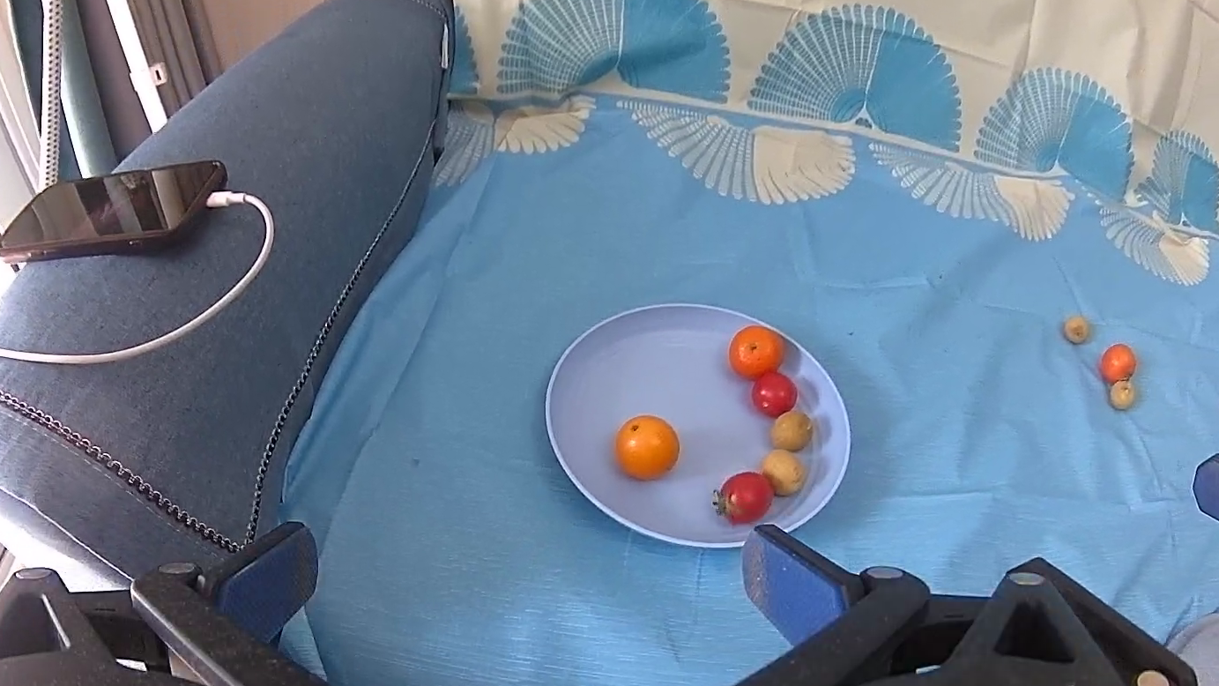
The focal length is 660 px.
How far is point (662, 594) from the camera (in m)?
0.332
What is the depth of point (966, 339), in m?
0.451
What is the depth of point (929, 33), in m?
0.569
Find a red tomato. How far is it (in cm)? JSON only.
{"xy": [746, 496], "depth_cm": 34.6}
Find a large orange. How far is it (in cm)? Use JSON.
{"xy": [648, 444], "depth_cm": 36.5}
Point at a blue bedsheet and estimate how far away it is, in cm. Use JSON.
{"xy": [471, 584], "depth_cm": 34.0}
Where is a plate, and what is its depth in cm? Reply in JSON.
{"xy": [648, 361], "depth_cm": 43.9}
